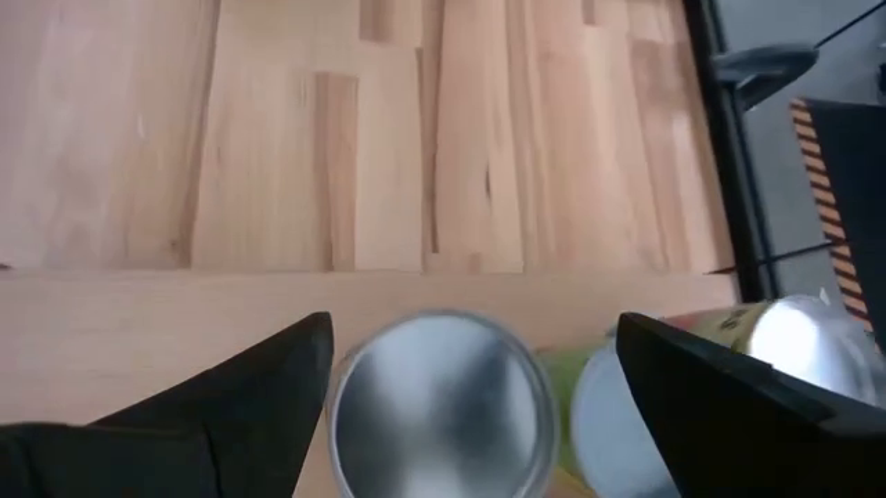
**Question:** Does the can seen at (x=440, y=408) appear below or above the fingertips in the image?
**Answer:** below

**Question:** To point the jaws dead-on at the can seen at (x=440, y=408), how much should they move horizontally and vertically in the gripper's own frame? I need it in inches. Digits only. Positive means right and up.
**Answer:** (-0.4, -1.3)

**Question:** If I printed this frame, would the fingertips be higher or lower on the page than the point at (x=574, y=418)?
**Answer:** higher

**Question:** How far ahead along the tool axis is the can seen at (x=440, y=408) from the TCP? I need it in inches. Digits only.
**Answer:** 0.5

